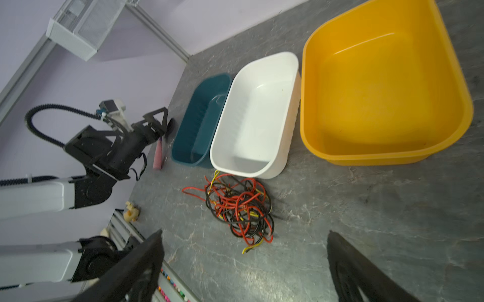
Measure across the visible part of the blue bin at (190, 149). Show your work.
Physical size ~ 24.6 cm
Opposite edges: (190, 165), (210, 77)
Apparent size = sqrt((210 - 190)**2 + (165 - 77)**2) = 90 px
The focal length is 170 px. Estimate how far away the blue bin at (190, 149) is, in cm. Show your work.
Distance from the camera = focal length * physical size / apparent size = 170 * 24.6 / 90 = 46.5 cm
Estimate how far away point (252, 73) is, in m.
0.410
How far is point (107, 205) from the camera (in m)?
0.676
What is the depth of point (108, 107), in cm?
42.6
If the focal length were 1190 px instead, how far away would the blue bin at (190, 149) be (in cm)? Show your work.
Distance from the camera = focal length * physical size / apparent size = 1190 * 24.6 / 90 = 325.3 cm
